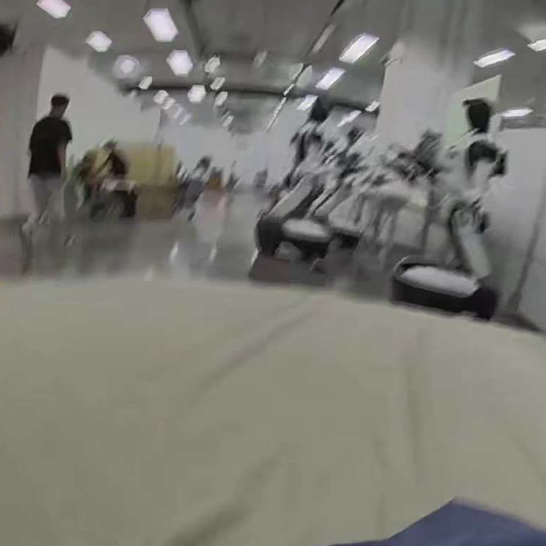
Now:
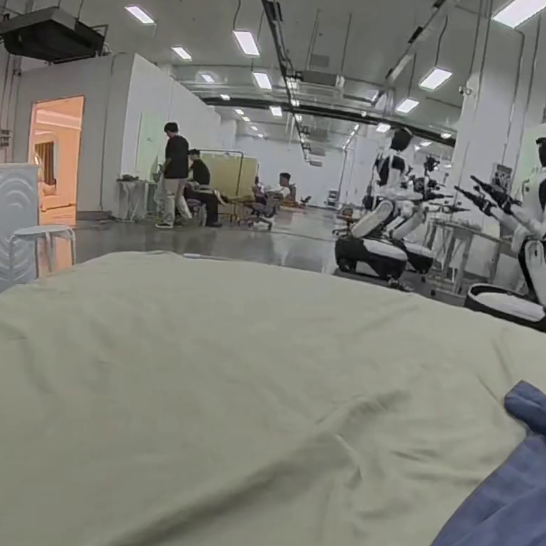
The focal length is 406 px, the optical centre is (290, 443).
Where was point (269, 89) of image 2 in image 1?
[189, 73]
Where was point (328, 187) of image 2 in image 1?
[256, 166]
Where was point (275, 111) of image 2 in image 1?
[197, 94]
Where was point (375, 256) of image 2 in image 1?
[296, 237]
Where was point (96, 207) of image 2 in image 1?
[13, 212]
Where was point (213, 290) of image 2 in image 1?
[52, 333]
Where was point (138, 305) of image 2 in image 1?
out of view
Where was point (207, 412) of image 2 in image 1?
out of view
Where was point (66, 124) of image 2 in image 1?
out of view
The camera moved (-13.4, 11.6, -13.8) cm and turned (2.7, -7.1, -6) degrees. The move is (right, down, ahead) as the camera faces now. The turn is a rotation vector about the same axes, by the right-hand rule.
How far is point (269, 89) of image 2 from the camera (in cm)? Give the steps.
Match in image 1: (189, 73)
Lens distortion: too large to triangulate
Estimated depth: about 584.5 cm
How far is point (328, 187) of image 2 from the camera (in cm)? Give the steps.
Match in image 1: (256, 166)
Lens distortion: too large to triangulate
Estimated depth: about 665.3 cm
